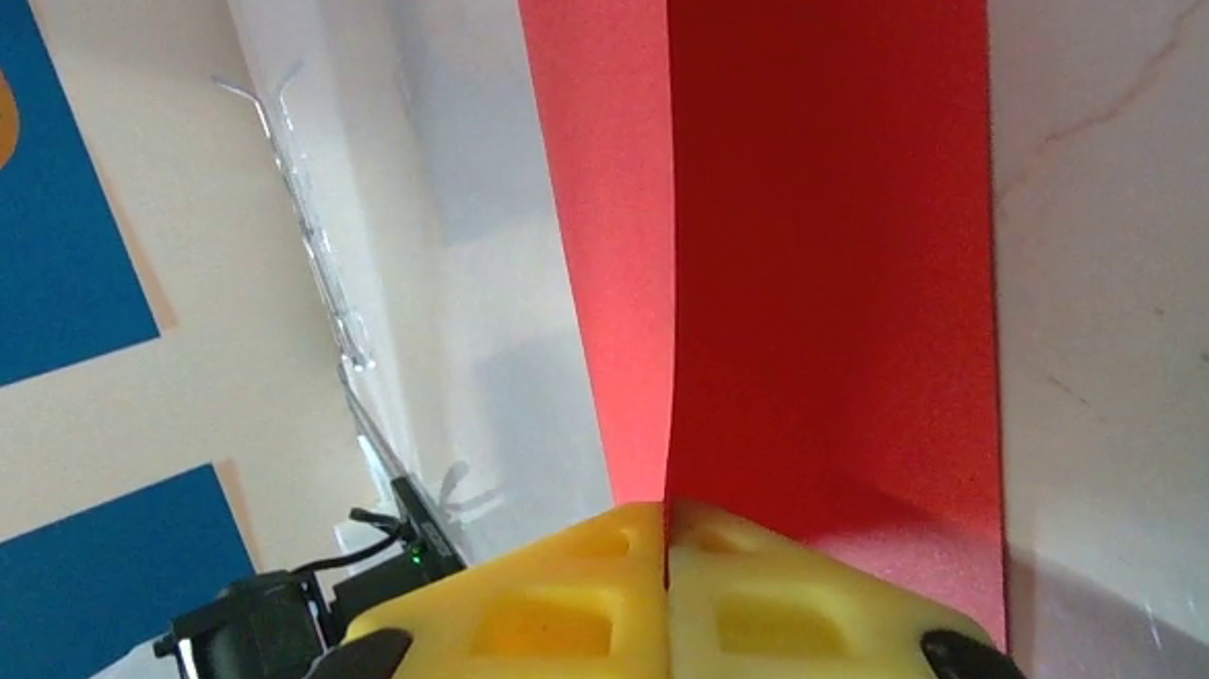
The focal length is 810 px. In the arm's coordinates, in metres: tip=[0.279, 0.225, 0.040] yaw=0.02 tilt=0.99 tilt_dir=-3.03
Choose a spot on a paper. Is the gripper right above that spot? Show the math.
Paper: pixel (826, 128)
Where the gripper would land: (807, 468)
Error right in the image ≈ -0.006 m, after correcting for the viewing angle (in raw pixels, the point is right of the landing spot)
Error up in the image ≈ 0.043 m
Image right, in the arm's axes = (cos(yaw), sin(yaw)) = (cos(0.02), sin(0.02)) = (1.000, 0.020)
Image up, in the arm's axes = (-sin(yaw), cos(yaw)) = (-0.020, 1.000)
Move = error right × image right + error up × image up = -0.006 × (1.000, 0.020) + 0.043 × (-0.020, 1.000) = (-0.007, 0.043) m
Target = tip + move = (0.279, 0.225) + (-0.007, 0.043) = (0.272, 0.268) m
Distance to move = √((-0.007)² + 0.043²) = 0.044 m
Lined up (within 0.02 m)? 0.044 ≥ 0.02, so no
